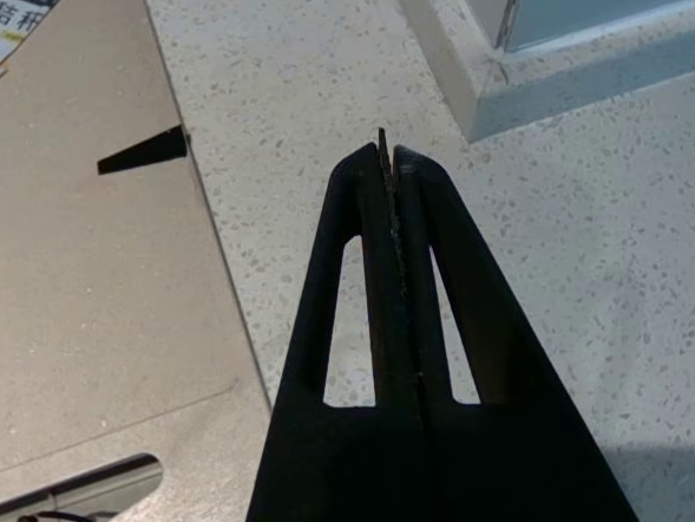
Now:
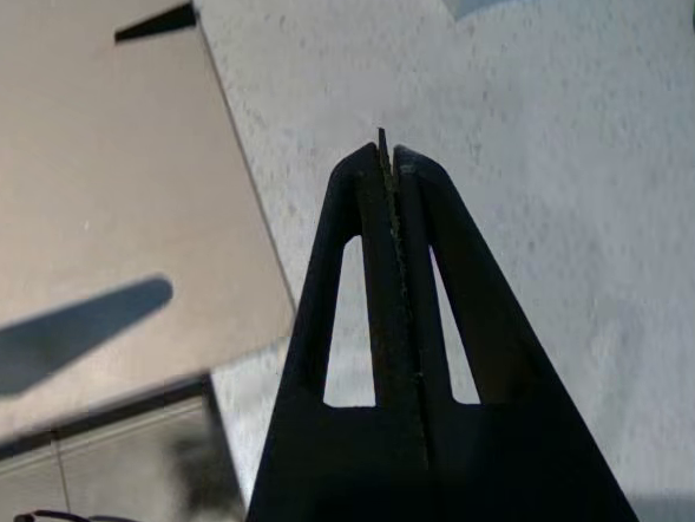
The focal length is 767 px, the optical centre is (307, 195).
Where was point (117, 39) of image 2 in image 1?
[100, 168]
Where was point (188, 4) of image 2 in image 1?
[177, 126]
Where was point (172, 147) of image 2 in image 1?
[161, 295]
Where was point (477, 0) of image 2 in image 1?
[493, 126]
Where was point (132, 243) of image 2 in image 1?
[117, 411]
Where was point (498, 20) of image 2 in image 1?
[516, 144]
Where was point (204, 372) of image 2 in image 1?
out of view
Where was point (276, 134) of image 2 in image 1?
[275, 279]
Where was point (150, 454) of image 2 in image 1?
hidden
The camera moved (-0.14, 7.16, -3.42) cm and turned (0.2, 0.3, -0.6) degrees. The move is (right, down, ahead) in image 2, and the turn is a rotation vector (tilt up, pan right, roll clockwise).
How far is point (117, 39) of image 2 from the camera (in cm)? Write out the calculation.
In image 1: (100, 168)
Lens distortion: small
Without the rotation = (100, 168) rotated by (-0.2, -0.3, 0.6) degrees = (96, 168)
Shift in y = 168 − 39 = 129 px
Pixels from centre = 168 − 195 = -27 px
Depth = (focal length × move down − pixels from centre × move ahead) ÷ shift = (767 × 7.16 − (-27) × (-3.42)) ÷ 129 = (5491.72 − 92.34) ÷ 129 = 5399.38 ÷ 129 = 41.9 cm
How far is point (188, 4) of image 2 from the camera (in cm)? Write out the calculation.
In image 1: (177, 126)
Lens distortion: small
Without the rotation = (177, 126) rotated by (-0.2, -0.3, 0.6) degrees = (174, 127)
Shift in y = 127 − 4 = 123 px
Pixels from centre = 127 − 195 = -68 px
Depth = (focal length × move down − pixels from centre × move ahead) ÷ shift = (767 × 7.16 − (-68) × (-3.42)) ÷ 123 = (5491.72 − 232.56) ÷ 123 = 5259.16 ÷ 123 = 42.8 cm
